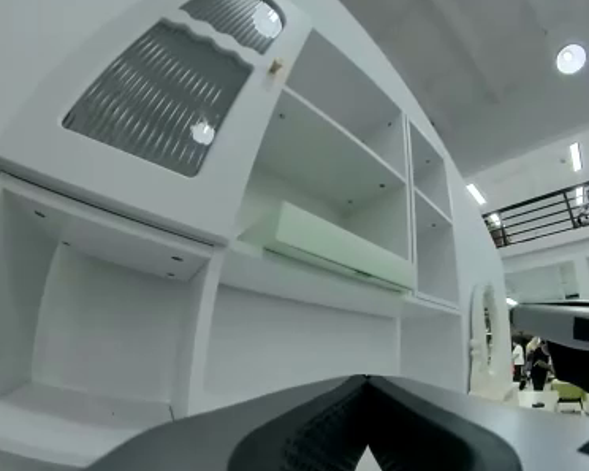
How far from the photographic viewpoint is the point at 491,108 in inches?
145.01

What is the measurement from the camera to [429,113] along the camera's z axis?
4433 millimetres

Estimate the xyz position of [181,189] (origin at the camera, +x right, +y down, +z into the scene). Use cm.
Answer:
(-12.9, -5.2, 27.5)

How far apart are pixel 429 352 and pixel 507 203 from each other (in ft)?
19.109

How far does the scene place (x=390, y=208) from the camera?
60.1cm

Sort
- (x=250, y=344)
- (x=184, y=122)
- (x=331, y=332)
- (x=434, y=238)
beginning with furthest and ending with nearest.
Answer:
(x=434, y=238) → (x=331, y=332) → (x=250, y=344) → (x=184, y=122)

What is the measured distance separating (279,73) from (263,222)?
0.284 metres

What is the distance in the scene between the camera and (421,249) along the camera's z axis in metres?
0.775

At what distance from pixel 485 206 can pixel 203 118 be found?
251.60 inches

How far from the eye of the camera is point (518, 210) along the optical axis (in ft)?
12.099

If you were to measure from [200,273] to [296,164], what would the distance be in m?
0.383

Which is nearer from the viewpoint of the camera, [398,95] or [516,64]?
[398,95]

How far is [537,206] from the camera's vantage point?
3227 mm

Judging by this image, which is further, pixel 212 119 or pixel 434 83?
pixel 434 83

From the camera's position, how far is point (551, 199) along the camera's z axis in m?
2.947

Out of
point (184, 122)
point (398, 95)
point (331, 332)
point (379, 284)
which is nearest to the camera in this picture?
point (184, 122)

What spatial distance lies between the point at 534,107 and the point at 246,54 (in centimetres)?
591.8

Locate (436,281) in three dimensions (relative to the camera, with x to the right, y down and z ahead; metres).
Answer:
(0.464, 0.150, 0.685)

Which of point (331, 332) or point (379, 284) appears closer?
point (379, 284)

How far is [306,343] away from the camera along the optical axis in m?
0.569

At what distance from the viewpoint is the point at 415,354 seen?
67.7cm

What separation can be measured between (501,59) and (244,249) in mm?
5640

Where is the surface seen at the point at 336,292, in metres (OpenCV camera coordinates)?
(0.081, 0.115, 0.466)
